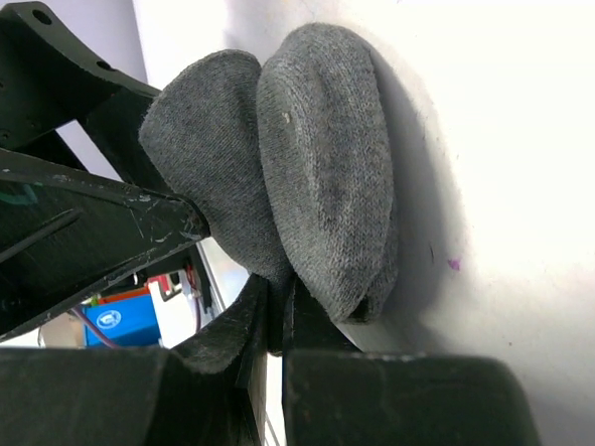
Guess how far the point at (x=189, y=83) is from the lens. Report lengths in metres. 0.115 m.
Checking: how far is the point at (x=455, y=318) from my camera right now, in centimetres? 8.2 cm.
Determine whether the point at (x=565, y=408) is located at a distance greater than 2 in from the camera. Yes.
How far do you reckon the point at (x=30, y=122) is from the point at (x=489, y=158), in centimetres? 18.6 cm.
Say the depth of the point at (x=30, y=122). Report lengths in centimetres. 17.1 cm.
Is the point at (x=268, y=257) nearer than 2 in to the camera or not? No.
